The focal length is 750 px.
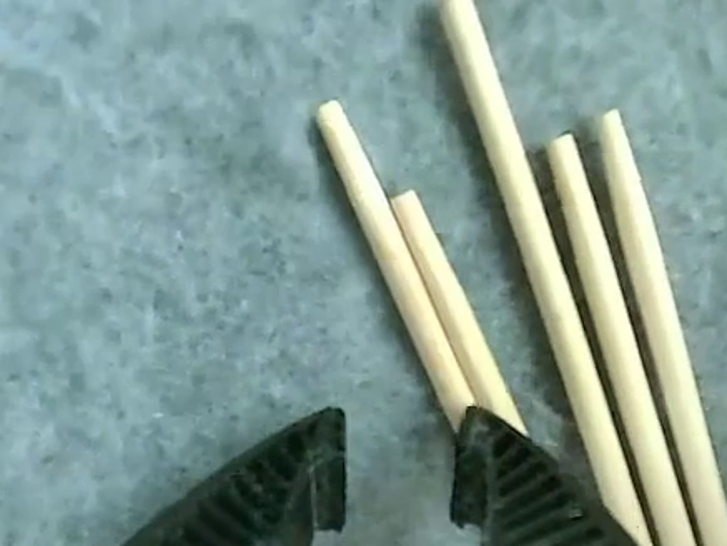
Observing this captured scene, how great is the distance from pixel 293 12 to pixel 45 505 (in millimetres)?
87

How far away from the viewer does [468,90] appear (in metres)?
0.122

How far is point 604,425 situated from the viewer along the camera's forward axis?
5.02 inches

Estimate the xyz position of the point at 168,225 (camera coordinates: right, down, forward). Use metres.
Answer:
(-0.031, -0.007, 0.120)

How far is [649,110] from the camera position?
129 millimetres

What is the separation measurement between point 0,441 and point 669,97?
123mm

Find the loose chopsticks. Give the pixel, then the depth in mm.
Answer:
[533, 232], 123 mm

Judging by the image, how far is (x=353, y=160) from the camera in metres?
0.120

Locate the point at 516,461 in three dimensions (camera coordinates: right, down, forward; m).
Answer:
(0.022, 0.027, 0.108)

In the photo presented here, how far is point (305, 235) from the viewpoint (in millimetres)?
122

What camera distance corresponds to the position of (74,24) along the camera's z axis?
4.57 inches

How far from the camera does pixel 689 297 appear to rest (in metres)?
0.132

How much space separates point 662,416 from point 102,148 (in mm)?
105

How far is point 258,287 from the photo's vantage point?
0.122 metres

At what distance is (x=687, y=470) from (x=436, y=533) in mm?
46
